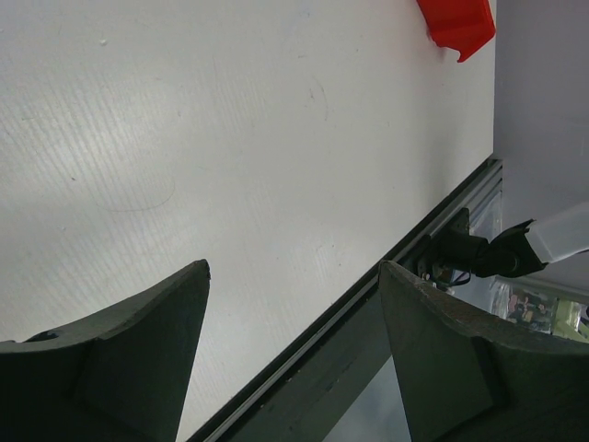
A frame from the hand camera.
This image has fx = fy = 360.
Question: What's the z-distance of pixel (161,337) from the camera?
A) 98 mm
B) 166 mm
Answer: A

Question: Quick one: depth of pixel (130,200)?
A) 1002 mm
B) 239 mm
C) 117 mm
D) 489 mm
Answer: B

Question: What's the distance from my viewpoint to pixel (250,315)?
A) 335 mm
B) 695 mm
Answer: A

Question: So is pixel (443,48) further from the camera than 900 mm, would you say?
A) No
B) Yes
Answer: A

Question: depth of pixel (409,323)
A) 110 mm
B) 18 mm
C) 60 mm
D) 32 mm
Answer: A

